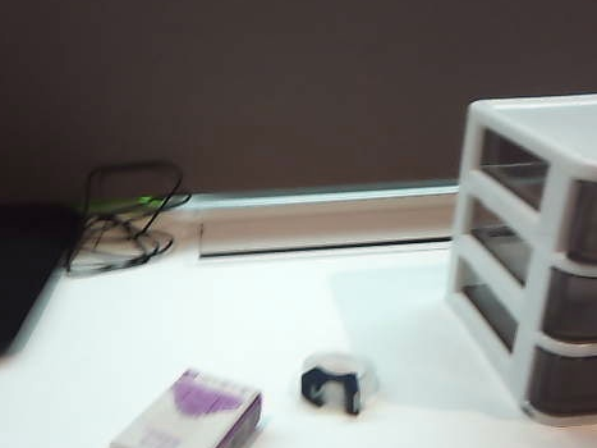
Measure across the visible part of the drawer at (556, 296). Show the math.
Physical span ≈ 21.5 cm
Opposite edges: (556, 97), (556, 424)
Span in pixels = 424 - 97 = 327 px
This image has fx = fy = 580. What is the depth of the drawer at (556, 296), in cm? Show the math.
Distance from the camera = focal length × physical span / span in pixels = 580 × 21.5 / 327 = 38.1 cm
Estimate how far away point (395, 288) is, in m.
0.500
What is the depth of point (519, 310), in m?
0.349
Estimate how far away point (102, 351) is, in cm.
43.8
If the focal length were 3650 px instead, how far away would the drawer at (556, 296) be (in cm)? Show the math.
Distance from the camera = focal length × physical span / span in pixels = 3650 × 21.5 / 327 = 240.0 cm
